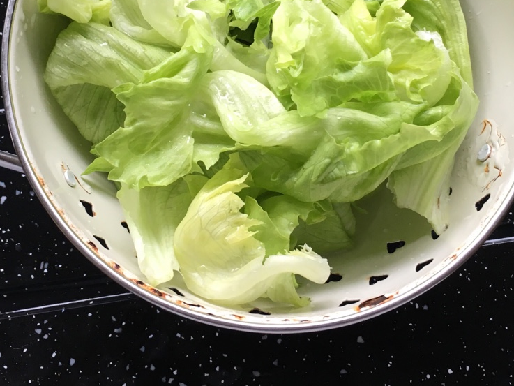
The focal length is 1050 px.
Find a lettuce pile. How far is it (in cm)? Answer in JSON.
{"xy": [255, 94], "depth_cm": 46.6}
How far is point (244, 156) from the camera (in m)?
0.467
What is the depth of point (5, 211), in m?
0.545
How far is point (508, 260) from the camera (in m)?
0.550
